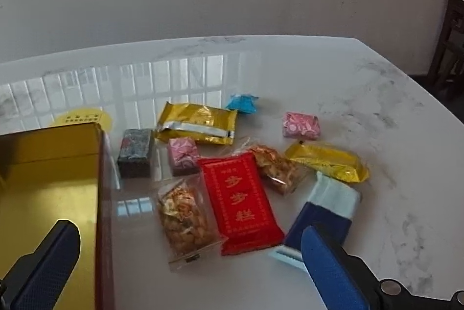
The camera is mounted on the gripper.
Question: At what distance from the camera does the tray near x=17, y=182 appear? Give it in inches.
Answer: 12.6in.

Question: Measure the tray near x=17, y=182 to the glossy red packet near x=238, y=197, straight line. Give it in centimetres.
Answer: 25.8cm.

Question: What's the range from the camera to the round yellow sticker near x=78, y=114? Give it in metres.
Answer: 0.441m.

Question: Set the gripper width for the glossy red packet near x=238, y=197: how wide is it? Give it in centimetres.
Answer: 5.4cm.

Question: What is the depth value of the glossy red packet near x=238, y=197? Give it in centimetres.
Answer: 28.5cm.

